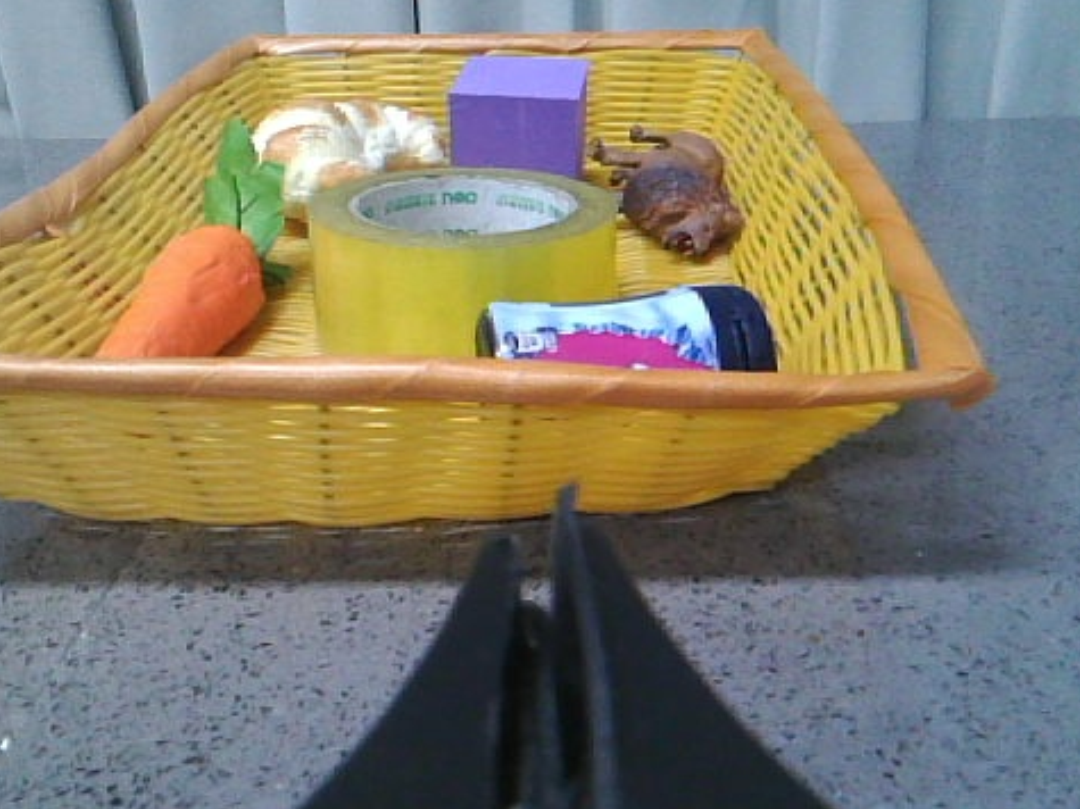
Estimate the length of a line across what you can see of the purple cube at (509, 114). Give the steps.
Physical size ≈ 6.2 cm
Opposite edges: (448, 111), (584, 118)
Size in the image = √((584 - 448)² + (118 - 111)²) = 136 px
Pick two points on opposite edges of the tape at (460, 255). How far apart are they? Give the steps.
Physical size ≈ 10.4 cm
Opposite edges: (310, 261), (615, 261)
Size in the image = 615 - 310 = 305 px
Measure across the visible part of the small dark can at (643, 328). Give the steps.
Physical size ≈ 8.0 cm
Opposite edges: (480, 328), (771, 328)
Size in the image = 771 - 480 = 291 px
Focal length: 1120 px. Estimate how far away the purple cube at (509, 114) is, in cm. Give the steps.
Distance from the camera = focal length · physical size / size in the image = 1120 · 6.2 / 136 = 51.1 cm
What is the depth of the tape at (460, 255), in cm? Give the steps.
Distance from the camera = focal length · physical size / size in the image = 1120 · 10.4 / 305 = 38.2 cm
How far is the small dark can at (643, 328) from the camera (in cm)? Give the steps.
Distance from the camera = focal length · physical size / size in the image = 1120 · 8.0 / 291 = 30.8 cm
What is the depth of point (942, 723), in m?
0.24
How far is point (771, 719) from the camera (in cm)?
24.0
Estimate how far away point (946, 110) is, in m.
0.77
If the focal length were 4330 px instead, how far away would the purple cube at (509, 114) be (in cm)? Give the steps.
Distance from the camera = focal length · physical size / size in the image = 4330 · 6.2 / 136 = 197.4 cm
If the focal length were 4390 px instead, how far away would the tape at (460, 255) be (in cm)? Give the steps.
Distance from the camera = focal length · physical size / size in the image = 4390 · 10.4 / 305 = 149.7 cm
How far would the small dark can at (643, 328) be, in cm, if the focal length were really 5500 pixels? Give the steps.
Distance from the camera = focal length · physical size / size in the image = 5500 · 8.0 / 291 = 151.2 cm
